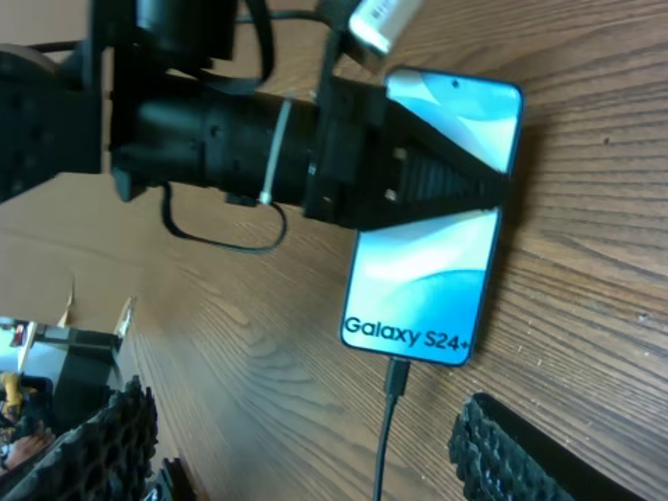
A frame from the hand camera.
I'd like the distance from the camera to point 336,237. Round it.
41 centimeters

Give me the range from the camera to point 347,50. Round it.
24 centimeters

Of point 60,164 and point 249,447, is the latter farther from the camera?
yes

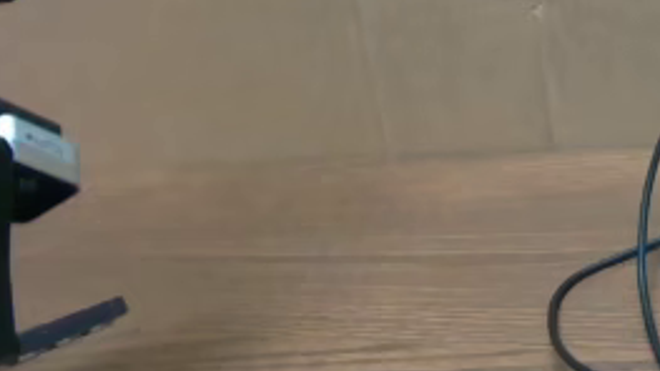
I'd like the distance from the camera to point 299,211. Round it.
65 centimeters

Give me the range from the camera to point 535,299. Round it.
45 centimeters

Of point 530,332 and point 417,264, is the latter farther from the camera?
yes

